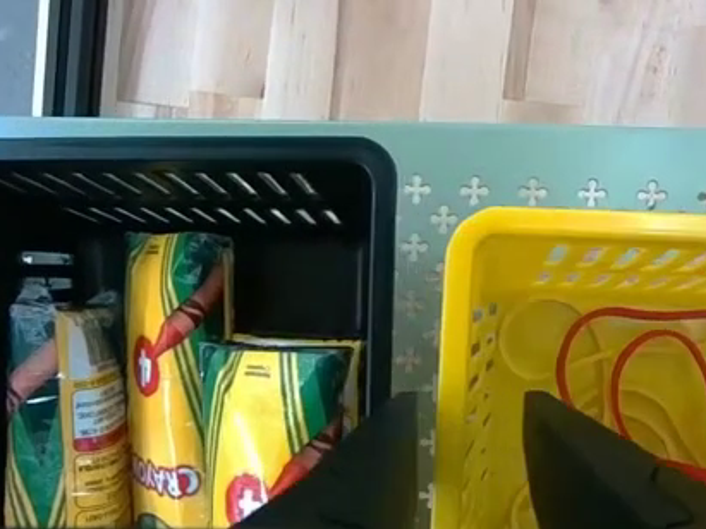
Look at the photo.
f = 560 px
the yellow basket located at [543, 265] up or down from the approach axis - up
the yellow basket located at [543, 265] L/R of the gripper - right
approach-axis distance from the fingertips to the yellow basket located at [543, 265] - 25 millimetres
